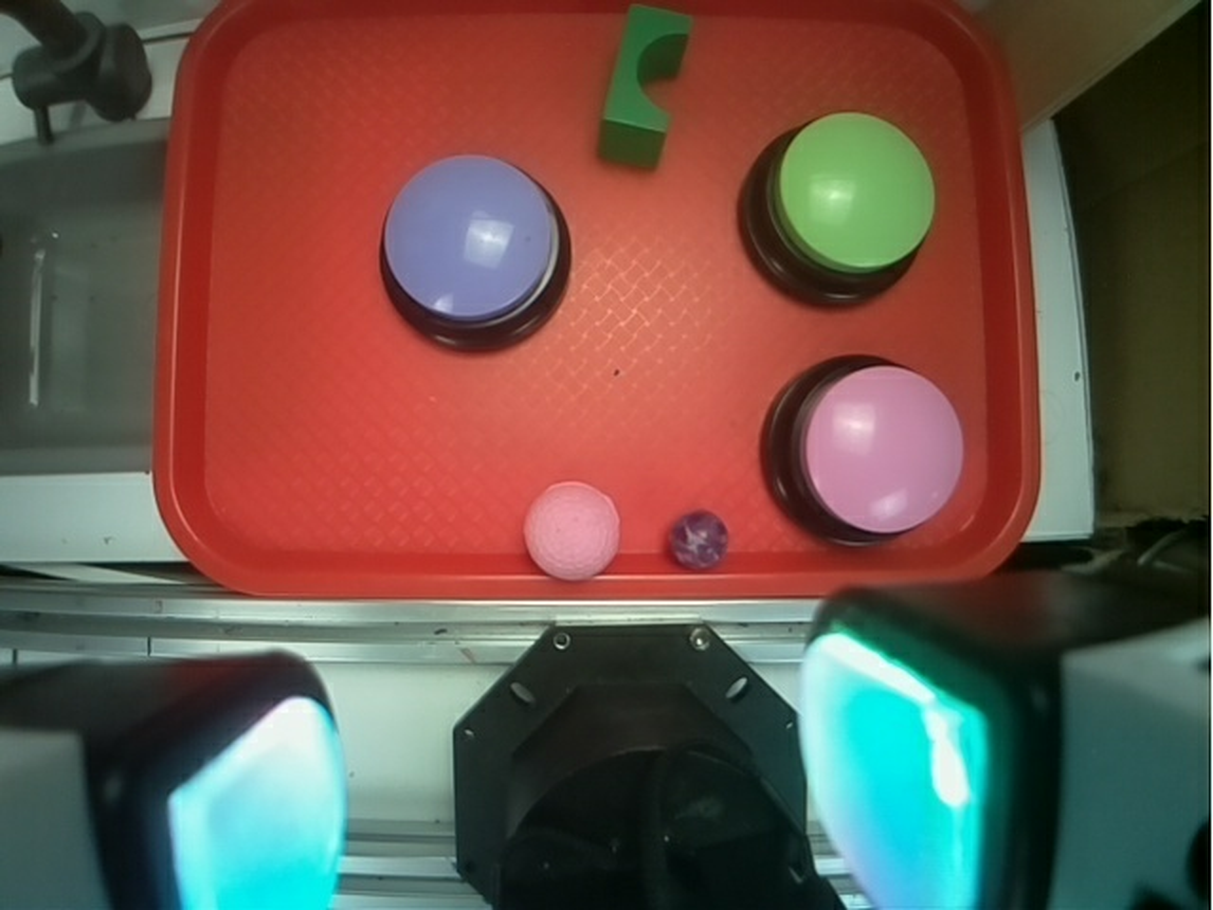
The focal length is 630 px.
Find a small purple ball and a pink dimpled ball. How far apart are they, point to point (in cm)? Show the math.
Small purple ball: pixel (700, 541), depth ~ 27.4 cm
Pink dimpled ball: pixel (571, 529), depth ~ 26.4 cm
Offset in the image plane ~ 5.7 cm
Depth offset = 27.4 - 26.4 = 1.0 cm
Distance = sqrt(offset in the image plane**2 + depth offset**2) = sqrt(5.7**2 + 1.0**2) = 5.8 cm
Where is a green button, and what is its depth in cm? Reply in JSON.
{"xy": [853, 190], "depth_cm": 26.2}
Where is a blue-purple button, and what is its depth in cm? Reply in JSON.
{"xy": [470, 239], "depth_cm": 25.6}
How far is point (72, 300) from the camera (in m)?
0.29
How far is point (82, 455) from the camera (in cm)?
28.5
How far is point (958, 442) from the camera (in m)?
0.26
